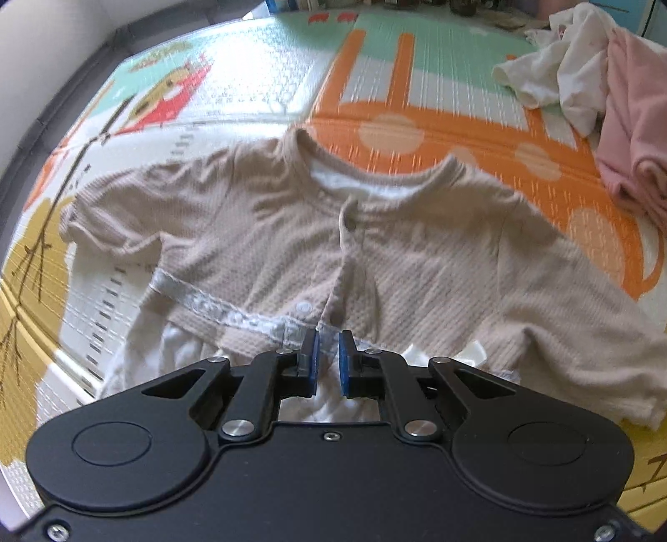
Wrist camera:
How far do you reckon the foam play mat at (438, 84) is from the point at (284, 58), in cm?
19.6 cm.
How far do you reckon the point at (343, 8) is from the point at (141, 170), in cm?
42.2 cm.
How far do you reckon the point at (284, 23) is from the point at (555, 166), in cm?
43.9 cm.
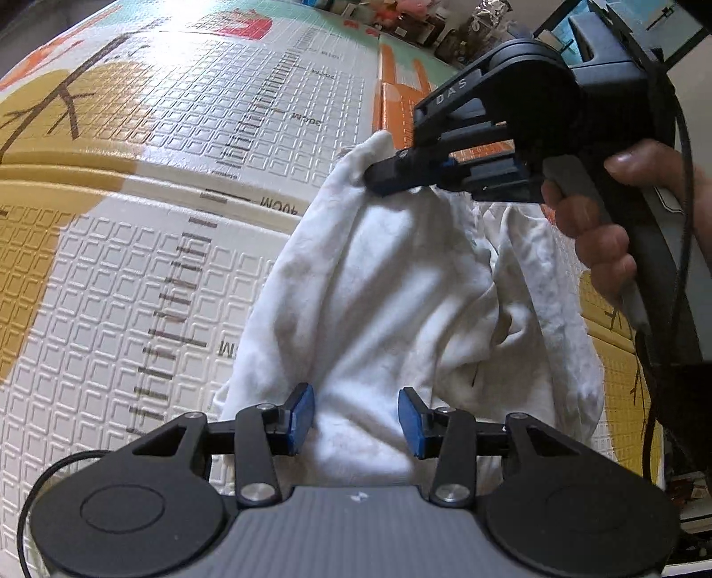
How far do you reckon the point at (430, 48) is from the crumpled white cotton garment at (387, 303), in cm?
76.8 cm.
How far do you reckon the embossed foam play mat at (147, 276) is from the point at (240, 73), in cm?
24.9 cm.
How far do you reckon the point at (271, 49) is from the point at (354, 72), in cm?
11.2 cm.
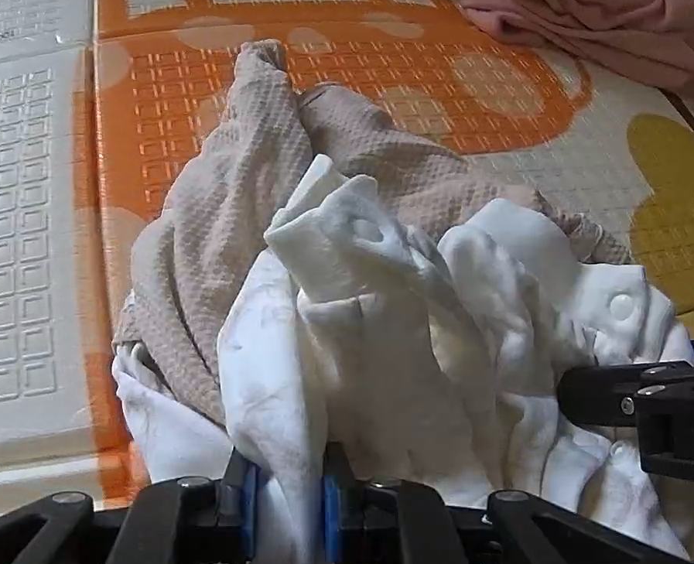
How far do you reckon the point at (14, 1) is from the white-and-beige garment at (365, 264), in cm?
43.0 cm.
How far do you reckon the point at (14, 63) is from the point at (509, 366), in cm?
35.6 cm.
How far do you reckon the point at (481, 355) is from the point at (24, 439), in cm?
18.2 cm.
